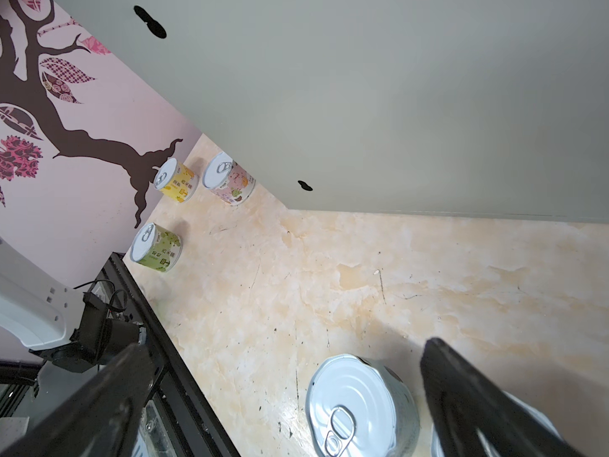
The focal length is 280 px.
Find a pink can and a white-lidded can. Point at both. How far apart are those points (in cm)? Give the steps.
Pink can: pixel (227, 180), depth ~ 47.4 cm
White-lidded can: pixel (358, 407), depth ~ 21.5 cm
Difference in the image plane ~ 23.1 cm
Depth difference = 47.4 - 21.5 = 25.9 cm
Straight-line distance = sqrt(difference in the image plane**2 + depth difference**2) = sqrt(23.1**2 + 25.9**2) = 34.7 cm
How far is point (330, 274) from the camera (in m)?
0.347
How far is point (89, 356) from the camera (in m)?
0.391
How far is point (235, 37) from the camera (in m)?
0.187
